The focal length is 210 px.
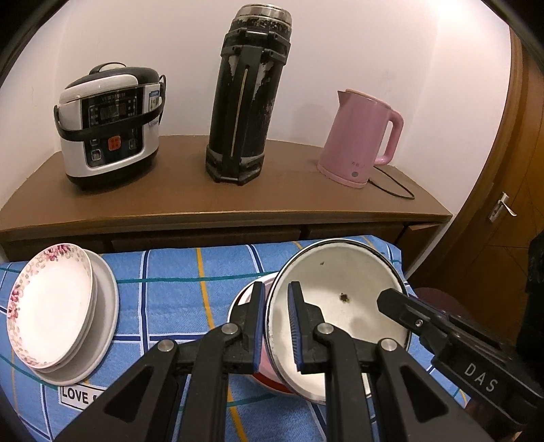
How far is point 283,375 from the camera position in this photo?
8.7 centimetres

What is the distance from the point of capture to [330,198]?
0.403m

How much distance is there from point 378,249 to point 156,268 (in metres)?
0.395

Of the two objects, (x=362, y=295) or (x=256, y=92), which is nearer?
(x=362, y=295)

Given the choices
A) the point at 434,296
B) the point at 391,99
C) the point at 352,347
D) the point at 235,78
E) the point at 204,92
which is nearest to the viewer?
the point at 352,347

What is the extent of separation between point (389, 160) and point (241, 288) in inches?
19.78

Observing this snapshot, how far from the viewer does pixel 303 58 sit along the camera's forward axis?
469 mm

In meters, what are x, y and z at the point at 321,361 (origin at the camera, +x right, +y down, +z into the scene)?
(0.017, 0.045, 0.063)

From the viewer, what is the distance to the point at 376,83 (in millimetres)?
570

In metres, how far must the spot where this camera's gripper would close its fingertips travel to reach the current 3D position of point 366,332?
0.087

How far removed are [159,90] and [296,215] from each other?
0.339 meters

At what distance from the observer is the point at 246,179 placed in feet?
1.192

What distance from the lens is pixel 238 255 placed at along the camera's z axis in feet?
0.977

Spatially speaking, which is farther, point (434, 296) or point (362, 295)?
point (434, 296)

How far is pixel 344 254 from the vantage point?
13.9 cm

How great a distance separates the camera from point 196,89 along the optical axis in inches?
17.88

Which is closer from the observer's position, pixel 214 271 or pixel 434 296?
pixel 214 271

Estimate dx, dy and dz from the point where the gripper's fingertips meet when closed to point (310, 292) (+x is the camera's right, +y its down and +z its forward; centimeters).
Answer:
(2.8, 0.8, 1.9)

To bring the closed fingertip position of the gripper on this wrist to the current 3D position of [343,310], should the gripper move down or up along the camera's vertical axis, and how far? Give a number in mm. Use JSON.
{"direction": "down", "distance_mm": 26}

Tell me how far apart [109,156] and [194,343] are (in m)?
0.325

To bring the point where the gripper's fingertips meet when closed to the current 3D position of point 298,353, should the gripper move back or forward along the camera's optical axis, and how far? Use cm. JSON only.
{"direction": "back", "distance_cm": 6.1}

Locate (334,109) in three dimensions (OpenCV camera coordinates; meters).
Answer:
(0.214, -0.440, 0.619)

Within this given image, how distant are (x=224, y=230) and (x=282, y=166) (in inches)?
9.50

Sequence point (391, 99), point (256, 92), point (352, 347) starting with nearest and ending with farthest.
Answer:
1. point (352, 347)
2. point (256, 92)
3. point (391, 99)

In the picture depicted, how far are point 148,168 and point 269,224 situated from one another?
0.269 m

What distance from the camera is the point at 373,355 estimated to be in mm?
64

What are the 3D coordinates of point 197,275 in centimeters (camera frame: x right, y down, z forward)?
(-9.9, 5.4, 25.4)
